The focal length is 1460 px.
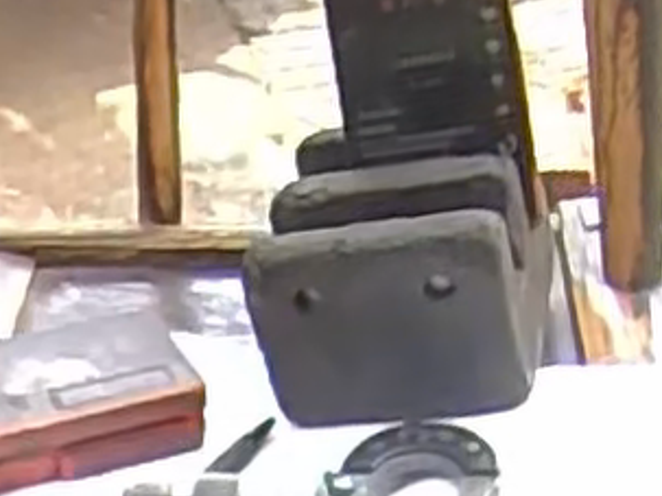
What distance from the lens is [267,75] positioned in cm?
146.6

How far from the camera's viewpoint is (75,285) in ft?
2.269

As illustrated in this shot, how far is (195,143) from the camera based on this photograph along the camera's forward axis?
4.511 ft

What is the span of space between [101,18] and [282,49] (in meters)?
0.224

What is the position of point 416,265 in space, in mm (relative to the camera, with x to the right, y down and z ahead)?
(32, 6, 543)

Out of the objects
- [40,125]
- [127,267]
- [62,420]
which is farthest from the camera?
[40,125]

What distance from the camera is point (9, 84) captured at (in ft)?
5.005

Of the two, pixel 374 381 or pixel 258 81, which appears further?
pixel 258 81

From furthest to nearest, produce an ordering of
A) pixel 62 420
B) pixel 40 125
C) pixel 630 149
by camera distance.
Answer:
pixel 40 125
pixel 630 149
pixel 62 420

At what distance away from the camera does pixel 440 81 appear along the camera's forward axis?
600 mm

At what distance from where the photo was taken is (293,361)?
571 mm

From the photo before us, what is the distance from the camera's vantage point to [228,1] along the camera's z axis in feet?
5.226

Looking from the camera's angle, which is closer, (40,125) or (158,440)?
(158,440)

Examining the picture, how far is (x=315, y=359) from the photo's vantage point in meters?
0.569

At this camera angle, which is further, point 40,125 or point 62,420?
point 40,125

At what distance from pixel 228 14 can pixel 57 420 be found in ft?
3.488

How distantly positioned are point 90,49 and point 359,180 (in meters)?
1.024

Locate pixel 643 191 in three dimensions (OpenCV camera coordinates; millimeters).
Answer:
(133, -24, 620)

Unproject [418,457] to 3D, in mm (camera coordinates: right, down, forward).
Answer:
(32, 76, 533)

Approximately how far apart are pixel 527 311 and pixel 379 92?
0.366ft

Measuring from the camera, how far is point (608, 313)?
62.6 centimetres

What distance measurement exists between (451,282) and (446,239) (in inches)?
0.69

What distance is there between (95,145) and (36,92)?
192 millimetres
